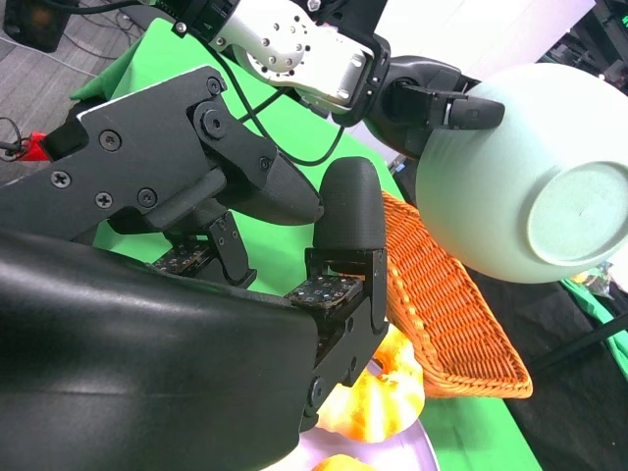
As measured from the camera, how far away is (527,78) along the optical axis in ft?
0.989

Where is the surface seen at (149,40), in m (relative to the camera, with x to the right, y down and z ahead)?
(-0.275, -0.313, 0.611)

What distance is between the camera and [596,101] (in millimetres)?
285

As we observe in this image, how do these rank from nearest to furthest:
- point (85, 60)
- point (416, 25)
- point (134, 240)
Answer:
point (134, 240)
point (85, 60)
point (416, 25)

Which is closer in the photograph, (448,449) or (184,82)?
(184,82)

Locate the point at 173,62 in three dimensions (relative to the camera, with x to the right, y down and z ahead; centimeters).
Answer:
(-23.5, -27.6, 60.7)

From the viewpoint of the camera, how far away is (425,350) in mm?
335

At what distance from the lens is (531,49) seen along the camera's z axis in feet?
7.751

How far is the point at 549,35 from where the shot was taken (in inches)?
91.63

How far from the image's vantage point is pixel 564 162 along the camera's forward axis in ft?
0.904

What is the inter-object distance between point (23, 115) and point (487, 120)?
161.0 cm

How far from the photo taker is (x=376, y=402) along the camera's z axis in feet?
0.901

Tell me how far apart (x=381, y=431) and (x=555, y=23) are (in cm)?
282.7

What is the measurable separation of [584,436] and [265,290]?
72.3 centimetres

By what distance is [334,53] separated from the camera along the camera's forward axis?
30.1 cm

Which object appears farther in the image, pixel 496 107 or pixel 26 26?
pixel 26 26

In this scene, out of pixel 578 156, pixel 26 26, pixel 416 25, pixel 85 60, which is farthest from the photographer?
pixel 416 25

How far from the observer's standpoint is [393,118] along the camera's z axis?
1.110ft

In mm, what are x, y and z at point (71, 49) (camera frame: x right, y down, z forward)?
(-1188, -884, 1801)

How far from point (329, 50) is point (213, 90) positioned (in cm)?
24.8

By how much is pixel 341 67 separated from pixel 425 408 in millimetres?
346

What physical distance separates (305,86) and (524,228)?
0.210m

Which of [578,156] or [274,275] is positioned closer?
[578,156]
